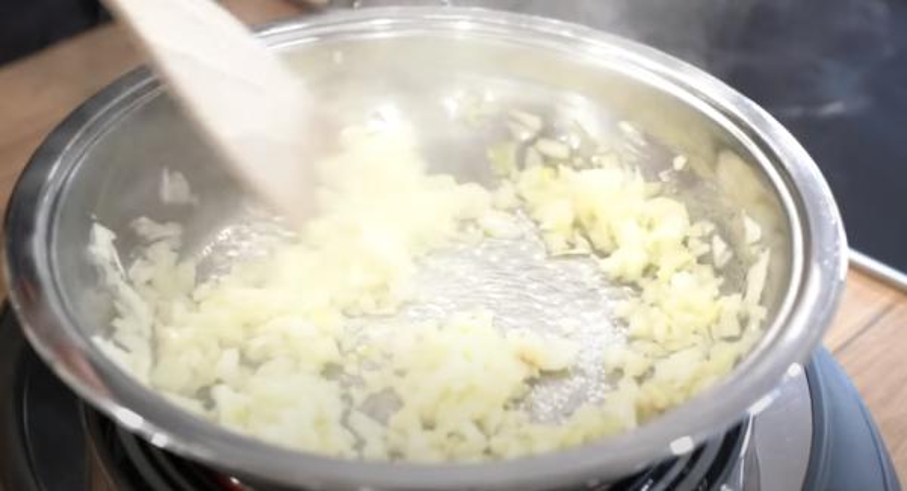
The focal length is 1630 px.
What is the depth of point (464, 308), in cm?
49.1
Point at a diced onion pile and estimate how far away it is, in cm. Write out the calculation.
Position in the image: (458, 360)
Opposite edges: (95, 342), (761, 281)
Apparent span = sqrt((761 - 95)**2 + (342 - 281)**2) = 669 px
Physical span ~ 19.5 cm
Distance = focal length * physical span / apparent span = 1630 * 19.5 / 669 = 47.5 cm
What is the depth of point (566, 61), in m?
0.508
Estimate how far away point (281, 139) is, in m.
0.481
